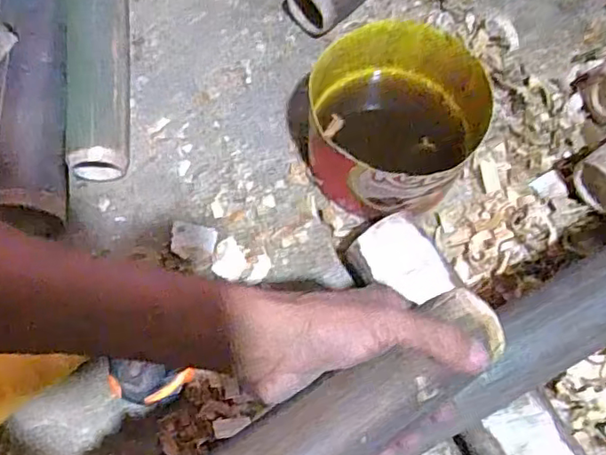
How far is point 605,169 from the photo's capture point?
19.31 inches

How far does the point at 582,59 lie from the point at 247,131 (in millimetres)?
340

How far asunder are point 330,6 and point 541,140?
24.2cm

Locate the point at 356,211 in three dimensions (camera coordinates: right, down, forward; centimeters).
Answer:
(4.9, -1.4, 54.0)

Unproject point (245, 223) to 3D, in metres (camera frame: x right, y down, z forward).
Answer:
(-0.054, -0.004, 0.551)

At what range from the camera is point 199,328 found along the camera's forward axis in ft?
0.942

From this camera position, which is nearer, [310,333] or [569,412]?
[310,333]

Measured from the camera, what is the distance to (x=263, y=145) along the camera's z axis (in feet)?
1.907

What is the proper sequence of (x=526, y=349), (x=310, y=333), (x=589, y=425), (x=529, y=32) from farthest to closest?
(x=529, y=32) > (x=589, y=425) > (x=526, y=349) > (x=310, y=333)

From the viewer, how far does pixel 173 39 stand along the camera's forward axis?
64.2 centimetres

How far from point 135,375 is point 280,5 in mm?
409

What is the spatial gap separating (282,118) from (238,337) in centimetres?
34.3

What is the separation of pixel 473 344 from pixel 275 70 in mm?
406

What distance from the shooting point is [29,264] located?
0.877 ft

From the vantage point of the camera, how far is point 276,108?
1.955ft

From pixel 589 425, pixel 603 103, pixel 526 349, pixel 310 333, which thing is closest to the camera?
pixel 310 333

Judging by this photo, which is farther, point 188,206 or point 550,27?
point 550,27

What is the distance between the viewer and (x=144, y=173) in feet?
1.891

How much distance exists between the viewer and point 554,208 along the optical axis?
1.733ft

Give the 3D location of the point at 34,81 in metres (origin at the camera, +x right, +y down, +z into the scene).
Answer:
(-0.252, -0.137, 0.553)

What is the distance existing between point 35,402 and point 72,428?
1.48 inches

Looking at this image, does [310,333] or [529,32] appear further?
[529,32]

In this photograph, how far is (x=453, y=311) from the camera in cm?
31.5
